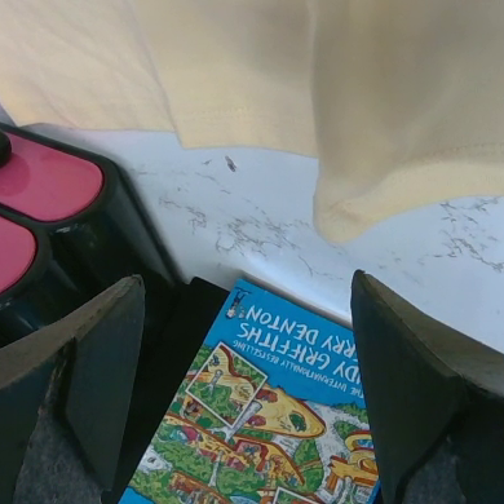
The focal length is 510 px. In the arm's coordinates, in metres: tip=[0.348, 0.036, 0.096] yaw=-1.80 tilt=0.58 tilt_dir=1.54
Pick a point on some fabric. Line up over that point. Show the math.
Fabric: pixel (449, 52)
Where the gripper would land: (366, 114)
Gap right in the picture ≈ 0.020 m
Gap up in the picture ≈ 0.034 m
Picture right, in the arm's axes = (cos(yaw), sin(yaw)) = (cos(-1.80), sin(-1.80)) = (-0.227, -0.974)
Picture up, in the arm's axes = (-sin(yaw), cos(yaw)) = (0.974, -0.227)
Move = gap right · picture right + gap up · picture up = 0.020 · (-0.227, -0.974) + 0.034 · (0.974, -0.227) = (0.029, -0.027) m
Goal = tip + move = (0.348, 0.036) + (0.029, -0.027) = (0.377, 0.009) m
Distance to move = √(0.029² + (-0.027)²) = 0.040 m
Lined up already (within 0.02 m)? 0.040 ≥ 0.02, so no
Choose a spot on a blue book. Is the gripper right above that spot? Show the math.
Blue book: pixel (262, 443)
Where the gripper would land: (366, 114)
Gap right in the picture ≈ 0.013 m (measured in the arm's xy plane; from this camera angle, the point appears left of the landing spot)
Gap up in the picture ≈ -0.192 m
Picture right, in the arm's axes = (cos(yaw), sin(yaw)) = (cos(-1.80), sin(-1.80)) = (-0.227, -0.974)
Picture up, in the arm's axes = (-sin(yaw), cos(yaw)) = (0.974, -0.227)
Move = gap right · picture right + gap up · picture up = 0.013 · (-0.227, -0.974) + (-0.192) · (0.974, -0.227) = (-0.190, 0.031) m
Goal = tip + move = (0.348, 0.036) + (-0.190, 0.031) = (0.158, 0.067) m
Distance to move = √((-0.190)² + 0.031²) = 0.193 m
Lined up (within 0.02 m)? 0.193 ≥ 0.02, so no
